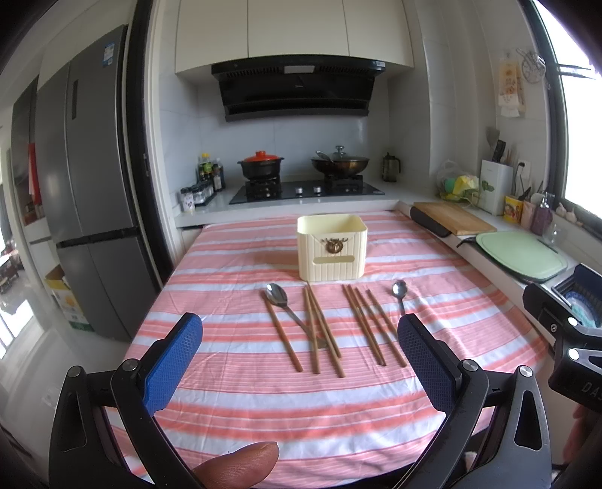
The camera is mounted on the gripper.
The estimated depth of the spot at pixel (320, 134) from the camera is 1349 mm.
Along the camera's viewing axis, the spot at pixel (313, 309) is 463 mm out.
Of the pair the spot at pixel (332, 368) and the spot at pixel (363, 233), the one farther out is the spot at pixel (363, 233).
From the camera's viewpoint, the closer of the spot at pixel (231, 85) and the spot at pixel (213, 363) is the spot at pixel (213, 363).
From where the picture was taken, the spot at pixel (277, 203) is about 993 mm away.
Between the spot at pixel (277, 203) and the spot at pixel (363, 233), the distance is 572 mm.
